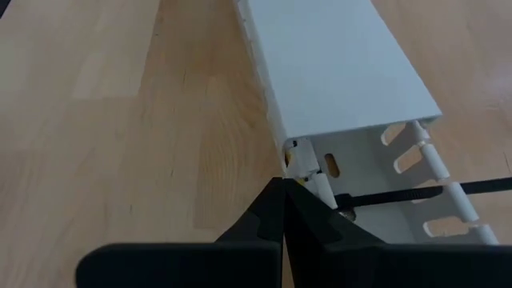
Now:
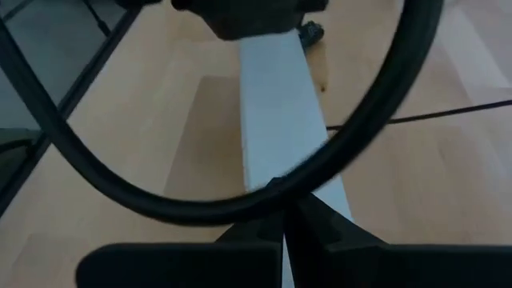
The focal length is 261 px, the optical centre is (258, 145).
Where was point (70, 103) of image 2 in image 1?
out of view
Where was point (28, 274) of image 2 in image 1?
out of view
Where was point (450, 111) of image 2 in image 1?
out of view
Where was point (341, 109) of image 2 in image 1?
out of view
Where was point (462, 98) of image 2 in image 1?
out of view
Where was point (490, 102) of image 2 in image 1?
out of view
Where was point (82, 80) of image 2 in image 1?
out of view
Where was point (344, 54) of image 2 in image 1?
out of view
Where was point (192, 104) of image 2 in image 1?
out of view
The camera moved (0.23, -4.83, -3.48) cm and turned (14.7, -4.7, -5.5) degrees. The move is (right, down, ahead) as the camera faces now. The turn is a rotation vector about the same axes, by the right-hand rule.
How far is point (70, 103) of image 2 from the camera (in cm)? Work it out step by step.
Match in image 1: out of view, so can't triangulate
Depth by eye ≈ 25.8 cm
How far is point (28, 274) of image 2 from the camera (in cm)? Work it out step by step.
Match in image 1: out of view, so can't triangulate
Depth by eye ≈ 16.8 cm
